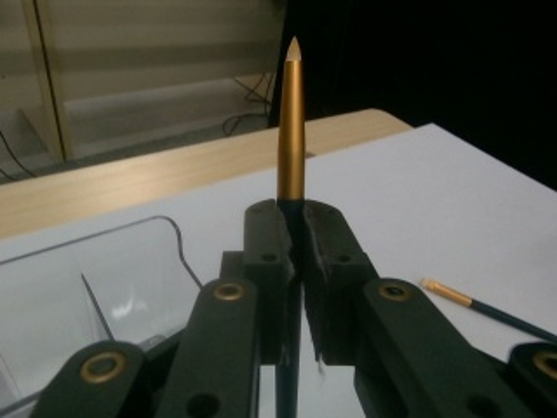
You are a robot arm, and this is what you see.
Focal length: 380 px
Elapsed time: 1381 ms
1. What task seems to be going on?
Picking up or moving small brushes
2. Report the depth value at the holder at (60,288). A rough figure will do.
16 cm.
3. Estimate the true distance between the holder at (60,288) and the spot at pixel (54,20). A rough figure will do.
133 cm.
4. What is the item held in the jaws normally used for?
Painting or applying makeup
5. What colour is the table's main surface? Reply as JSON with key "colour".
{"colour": "white"}
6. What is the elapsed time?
1381 ms
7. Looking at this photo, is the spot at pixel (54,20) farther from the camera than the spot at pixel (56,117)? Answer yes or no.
No.
